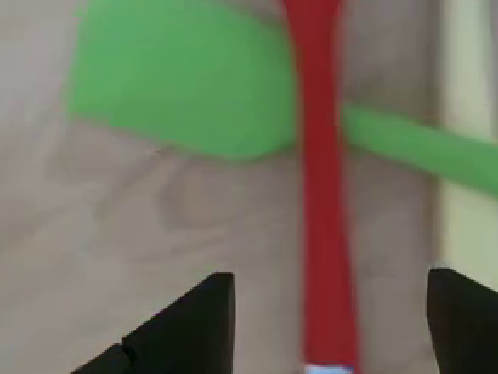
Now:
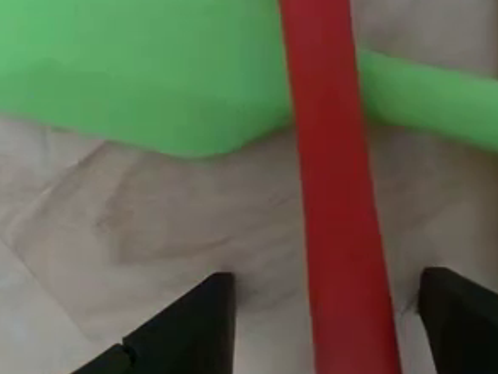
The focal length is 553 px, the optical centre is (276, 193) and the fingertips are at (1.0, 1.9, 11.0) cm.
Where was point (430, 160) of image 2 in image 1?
[383, 171]
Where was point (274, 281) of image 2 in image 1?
[273, 246]
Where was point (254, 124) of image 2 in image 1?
[269, 144]
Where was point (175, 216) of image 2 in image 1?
[211, 197]
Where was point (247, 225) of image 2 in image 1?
[258, 207]
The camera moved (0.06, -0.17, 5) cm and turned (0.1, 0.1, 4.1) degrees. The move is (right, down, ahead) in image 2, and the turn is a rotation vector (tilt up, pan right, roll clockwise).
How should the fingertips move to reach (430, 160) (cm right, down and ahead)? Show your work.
In image 1: (383, 171)
Lens distortion: small
Corrected for the turn = (383, 171) rotated by (-0.1, -0.1, -4.1) degrees = (380, 164)
Disparity in x = 380 - 430 = -50 px
Pixels from centre = 380 - 276 = 104 px
Depth = (focal length * move right - pixels from centre * move ahead) / disparity = (553 * 0.06 - 104 * 5) / (-50) = (33.18 - 520) / (-50) = -486.82 / (-50) = 9.7 cm
Right of the camera = (x - centre x) * depth / focal length = (430 - 276) * 9.7 / 553 = 2.7 cm
Down from the camera = (y - centre y) * depth / focal length = (160 - 193) * 9.7 / 553 = -0.6 cm
From the fingertips = (right, down, depth) - fingertips = (2.7, -0.6, 9.7) - (1.0, 1.9, 11.0) = (1.7, -2.5, -1.3) cm
If I closed now, would that point be between the fingertips? no
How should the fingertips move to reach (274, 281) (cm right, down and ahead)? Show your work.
In image 1: (273, 246)
Lens distortion: small
Corrected for the turn = (273, 246) rotated by (-0.1, -0.1, -4.1) degrees = (276, 247)
Disparity in y = 247 - 281 = -34 px
Pixels from centre = 247 - 193 = 54 px
Depth = (focal length * move down - pixels from centre * move ahead) / disparity = (553 * (-0.17) - 54 * 5) / (-34) = (-94.01 - 270) / (-34) = -364.01 / (-34) = 10.7 cm
Right of the camera = (x - centre x) * depth / focal length = (274 - 276) * 10.7 / 553 = 0.0 cm
Down from the camera = (y - centre y) * depth / focal length = (281 - 193) * 10.7 / 553 = 1.7 cm
From the fingertips = (right, down, depth) - fingertips = (0.0, 1.7, 10.7) - (1.0, 1.9, 11.0) = (-1.0, -0.2, -0.3) cm
If I closed now, would that point be between the fingertips? yes
